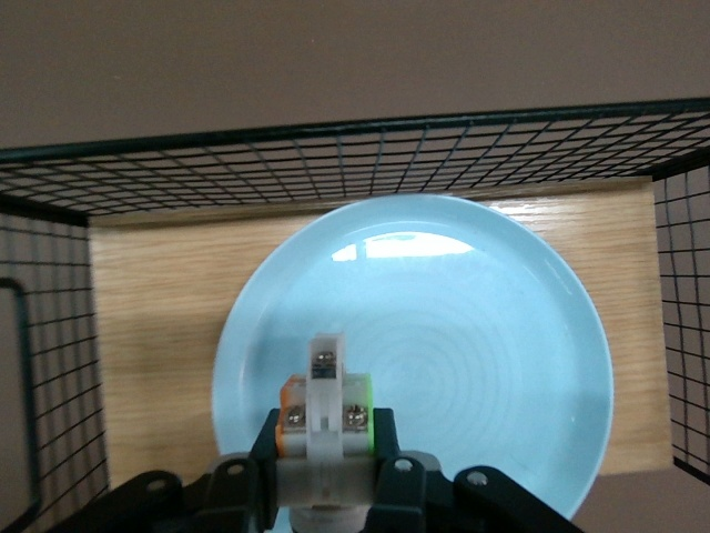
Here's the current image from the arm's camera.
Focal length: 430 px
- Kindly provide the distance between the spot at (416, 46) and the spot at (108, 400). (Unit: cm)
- approximately 35.3 cm
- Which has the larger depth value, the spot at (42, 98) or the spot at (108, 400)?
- the spot at (42, 98)
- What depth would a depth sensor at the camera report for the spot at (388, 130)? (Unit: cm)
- approximately 12.4 cm
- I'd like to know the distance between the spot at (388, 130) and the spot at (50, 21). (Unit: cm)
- approximately 40.0 cm
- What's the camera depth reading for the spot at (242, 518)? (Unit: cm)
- approximately 9.0 cm
